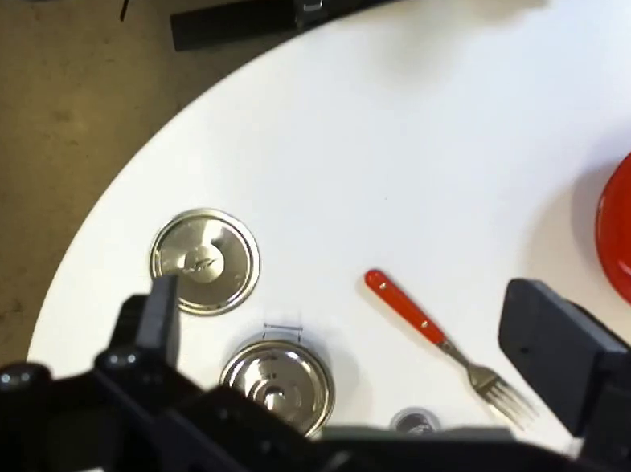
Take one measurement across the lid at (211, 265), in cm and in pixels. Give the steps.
Actual size ≈ 9.7 cm
Edges: (170, 221), (243, 300)
Apparent size = √((243 − 170)² + (300 − 221)²) = 108 px
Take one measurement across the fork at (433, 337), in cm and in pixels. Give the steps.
Actual size ≈ 19.7 cm
Edges: (364, 275), (529, 422)
Apparent size = √((529 − 364)² + (422 − 275)²) = 221 px
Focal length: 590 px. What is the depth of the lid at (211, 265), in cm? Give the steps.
Depth = focal length × actual size / apparent size = 590 × 9.7 / 108 = 53.0 cm
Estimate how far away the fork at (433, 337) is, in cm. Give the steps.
Depth = focal length × actual size / apparent size = 590 × 19.7 / 221 = 52.6 cm
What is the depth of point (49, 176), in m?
1.478
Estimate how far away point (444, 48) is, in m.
0.484
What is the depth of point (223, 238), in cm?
53.0
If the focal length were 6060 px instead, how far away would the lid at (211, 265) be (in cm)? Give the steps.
Depth = focal length × actual size / apparent size = 6060 × 9.7 / 108 = 544.3 cm
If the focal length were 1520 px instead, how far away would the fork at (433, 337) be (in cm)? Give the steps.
Depth = focal length × actual size / apparent size = 1520 × 19.7 / 221 = 135.5 cm
